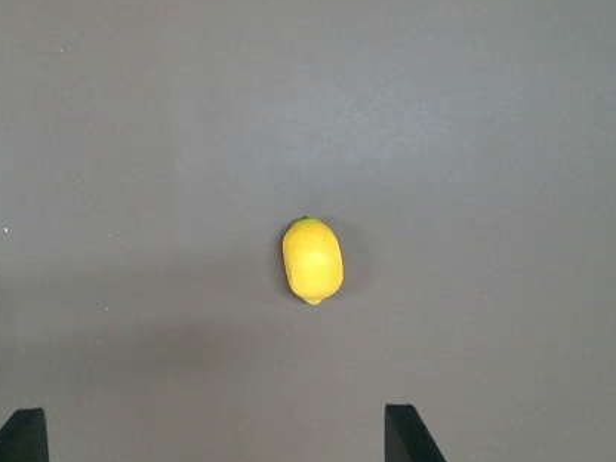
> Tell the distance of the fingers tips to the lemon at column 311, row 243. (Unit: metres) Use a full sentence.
The straight-line distance between the gripper tips and the lemon at column 311, row 243 is 0.433 m.
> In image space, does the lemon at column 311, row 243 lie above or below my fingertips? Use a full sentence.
In the image, the lemon at column 311, row 243 is above the fingertips.
